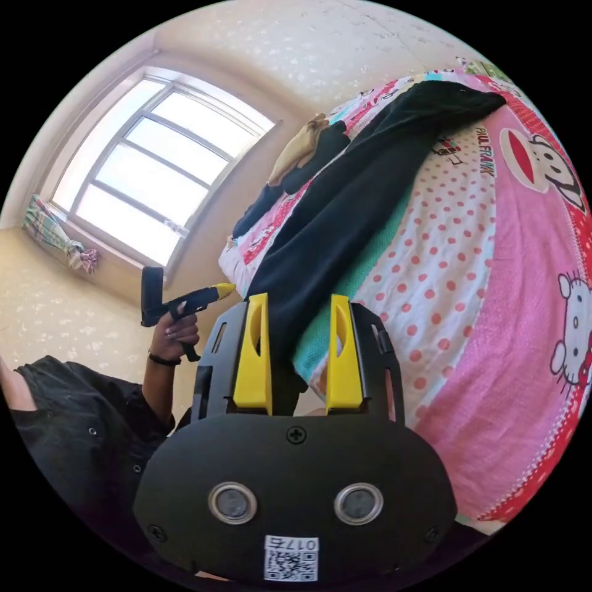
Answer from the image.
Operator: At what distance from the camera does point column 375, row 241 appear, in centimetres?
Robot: I'd say 16.8 cm.
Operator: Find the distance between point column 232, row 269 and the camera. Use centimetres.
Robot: It's 61.1 cm away.
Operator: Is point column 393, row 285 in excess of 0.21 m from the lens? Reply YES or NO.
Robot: NO
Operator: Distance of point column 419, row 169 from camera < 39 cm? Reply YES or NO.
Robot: YES
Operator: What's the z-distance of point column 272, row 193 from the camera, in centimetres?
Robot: I'd say 58.1 cm.
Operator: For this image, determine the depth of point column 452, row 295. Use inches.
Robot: Depth: 3.6 in.
